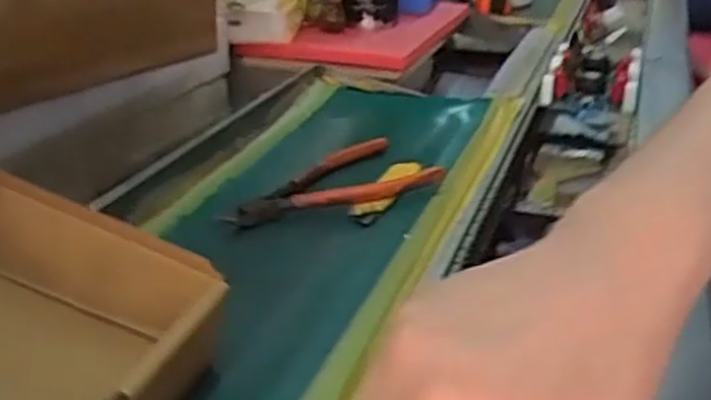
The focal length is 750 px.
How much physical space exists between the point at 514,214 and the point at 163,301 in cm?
39.9

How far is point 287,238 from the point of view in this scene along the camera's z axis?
473 millimetres

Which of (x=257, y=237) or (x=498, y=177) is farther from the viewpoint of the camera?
(x=498, y=177)

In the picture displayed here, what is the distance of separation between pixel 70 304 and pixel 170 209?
137 mm

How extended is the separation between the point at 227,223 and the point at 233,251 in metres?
0.03

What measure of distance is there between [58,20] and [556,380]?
51.1 centimetres

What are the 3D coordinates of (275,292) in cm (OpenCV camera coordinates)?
(-4.3, 5.1, 41.0)

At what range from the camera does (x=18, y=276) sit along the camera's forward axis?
369mm

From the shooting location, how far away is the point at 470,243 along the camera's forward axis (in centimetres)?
48.1

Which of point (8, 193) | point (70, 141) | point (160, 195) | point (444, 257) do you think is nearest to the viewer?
point (8, 193)

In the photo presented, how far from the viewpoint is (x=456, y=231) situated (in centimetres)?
47.1

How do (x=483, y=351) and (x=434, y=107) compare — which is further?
(x=434, y=107)

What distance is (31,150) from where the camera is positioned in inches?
23.74

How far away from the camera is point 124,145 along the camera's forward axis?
2.248 feet

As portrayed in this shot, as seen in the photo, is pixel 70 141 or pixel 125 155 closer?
pixel 70 141

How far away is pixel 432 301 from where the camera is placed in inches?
9.13

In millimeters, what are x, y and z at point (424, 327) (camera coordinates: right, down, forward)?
(20, 38, 222)

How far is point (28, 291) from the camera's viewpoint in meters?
0.37

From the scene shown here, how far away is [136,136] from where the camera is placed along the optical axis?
695 mm

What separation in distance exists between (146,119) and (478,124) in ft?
0.99

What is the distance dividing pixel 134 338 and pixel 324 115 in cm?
36.4

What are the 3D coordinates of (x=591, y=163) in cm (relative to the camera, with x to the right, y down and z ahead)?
(25.2, -3.9, 80.4)

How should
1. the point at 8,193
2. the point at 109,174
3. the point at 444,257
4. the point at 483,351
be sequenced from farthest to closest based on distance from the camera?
the point at 109,174, the point at 444,257, the point at 8,193, the point at 483,351
